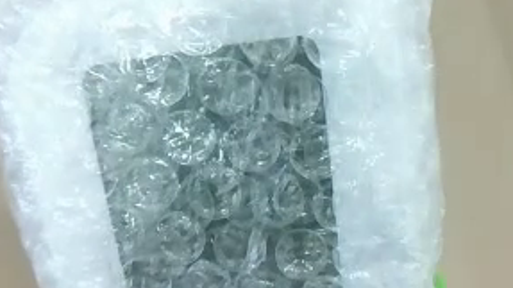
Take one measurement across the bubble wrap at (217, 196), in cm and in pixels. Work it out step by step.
Real span ≈ 7.5 cm
Opposite edges: (10, 199), (441, 193)
Apparent span = √((441 - 10)² + (199 - 193)²) = 431 px
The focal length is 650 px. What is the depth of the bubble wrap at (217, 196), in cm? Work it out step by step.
Distance = focal length · real span / apparent span = 650 · 7.5 / 431 = 11.3 cm
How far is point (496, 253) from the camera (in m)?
0.392
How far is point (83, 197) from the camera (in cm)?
10.6
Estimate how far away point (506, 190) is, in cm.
38.6
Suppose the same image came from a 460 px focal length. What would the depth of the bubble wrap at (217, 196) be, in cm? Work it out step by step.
Distance = focal length · real span / apparent span = 460 · 7.5 / 431 = 8.0 cm
